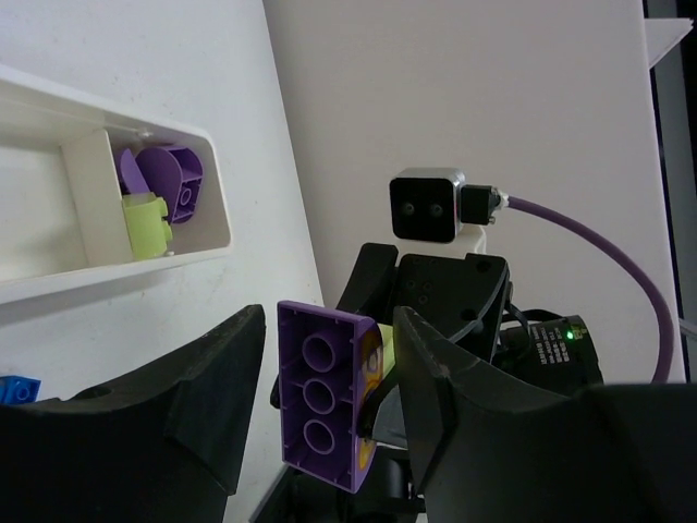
[request] If this image were displayed mirrored, would the part of the white tray at [121, 267] show up on the right or left half?
[reply] right
[request] If the two vertical halves of the frame changed places, would the part of the white tray at [121, 267] be found to the right of the centre line?
[reply] yes
